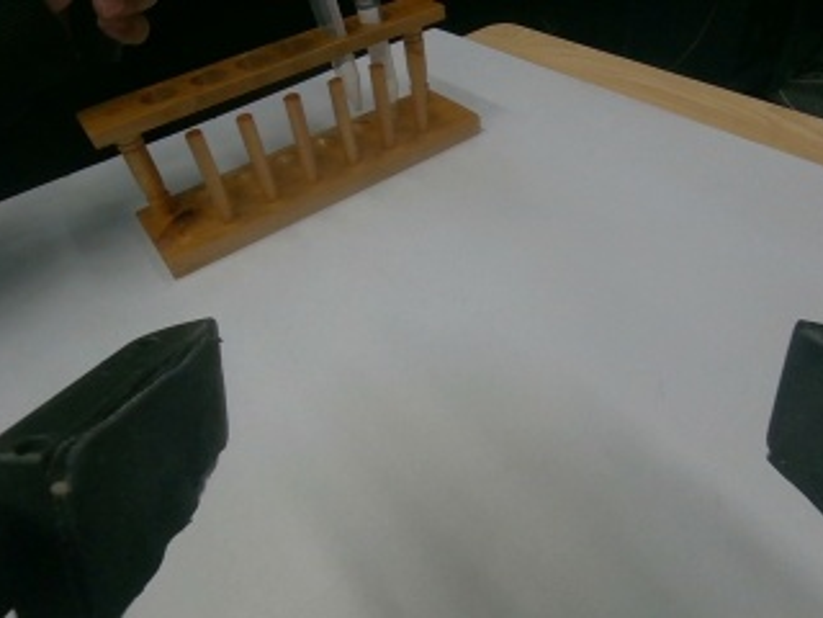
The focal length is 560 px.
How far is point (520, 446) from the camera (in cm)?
23.9
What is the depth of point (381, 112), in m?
0.373
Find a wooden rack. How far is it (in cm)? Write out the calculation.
Pixel: (201, 222)
Edge pixels: (143, 189), (429, 87)
Apparent size = sqrt((429 - 143)^2 + (189 - 87)^2) = 304 px
Physical size ≈ 20.2 cm
Depth = focal length * physical size / apparent size = 560 * 20.2 / 304 = 37.2 cm
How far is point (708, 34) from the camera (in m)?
1.354
